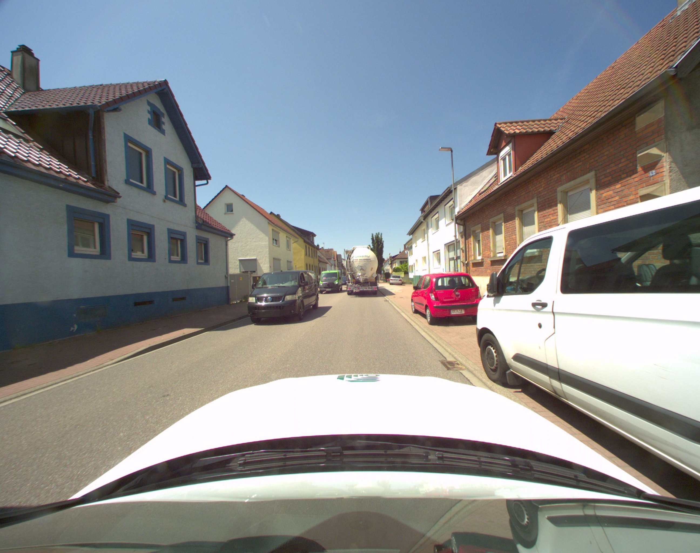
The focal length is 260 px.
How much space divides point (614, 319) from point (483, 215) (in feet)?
38.3

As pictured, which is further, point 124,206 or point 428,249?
point 428,249

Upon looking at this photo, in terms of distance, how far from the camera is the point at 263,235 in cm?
2385

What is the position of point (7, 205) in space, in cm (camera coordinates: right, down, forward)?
(-265, -52, 199)

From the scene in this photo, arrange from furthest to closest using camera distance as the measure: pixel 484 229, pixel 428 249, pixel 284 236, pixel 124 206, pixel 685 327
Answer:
1. pixel 284 236
2. pixel 428 249
3. pixel 484 229
4. pixel 124 206
5. pixel 685 327

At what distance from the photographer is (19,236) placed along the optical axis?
2.03 metres

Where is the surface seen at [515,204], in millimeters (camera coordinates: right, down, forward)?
(5876, -2531, 9555)

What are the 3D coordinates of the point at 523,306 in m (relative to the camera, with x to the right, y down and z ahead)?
(1.83, 0.34, 2.85)

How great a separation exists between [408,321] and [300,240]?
1231 inches

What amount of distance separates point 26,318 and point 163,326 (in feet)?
26.9

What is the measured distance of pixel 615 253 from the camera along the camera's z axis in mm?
2293

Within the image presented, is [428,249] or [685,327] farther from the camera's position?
[428,249]

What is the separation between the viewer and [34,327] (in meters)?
2.05

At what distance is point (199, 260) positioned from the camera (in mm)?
13831

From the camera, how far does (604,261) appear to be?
2445 mm

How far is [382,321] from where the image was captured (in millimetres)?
8933

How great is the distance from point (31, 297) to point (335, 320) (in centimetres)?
754

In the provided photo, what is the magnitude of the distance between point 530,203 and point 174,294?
14436mm

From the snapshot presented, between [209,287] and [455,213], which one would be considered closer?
[209,287]

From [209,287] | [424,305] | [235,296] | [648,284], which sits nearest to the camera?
[648,284]

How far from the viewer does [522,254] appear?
3055 millimetres

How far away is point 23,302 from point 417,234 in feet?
95.6

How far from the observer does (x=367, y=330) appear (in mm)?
7452
